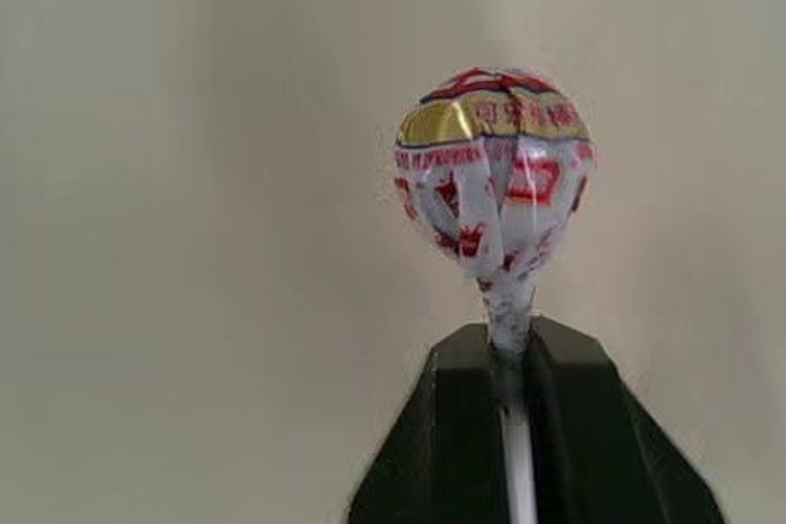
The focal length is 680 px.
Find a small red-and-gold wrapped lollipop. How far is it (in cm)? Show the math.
Pixel: (493, 176)
Edges: (393, 160), (565, 231)
Size in pixels = sqrt((565 - 393)^2 + (231 - 160)^2) = 186 px
True size ≈ 2.3 cm
Depth = focal length * true size / size in pixels = 680 * 2.3 / 186 = 8.4 cm
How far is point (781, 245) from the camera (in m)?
0.118
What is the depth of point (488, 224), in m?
0.080
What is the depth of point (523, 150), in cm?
7.9
